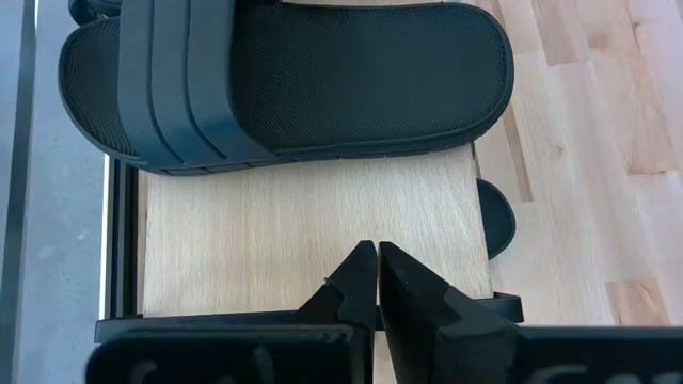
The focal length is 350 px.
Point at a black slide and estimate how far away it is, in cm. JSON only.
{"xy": [215, 85], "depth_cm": 15.5}
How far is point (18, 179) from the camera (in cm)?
148.1
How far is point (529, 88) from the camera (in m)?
0.351
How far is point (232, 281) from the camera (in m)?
0.202
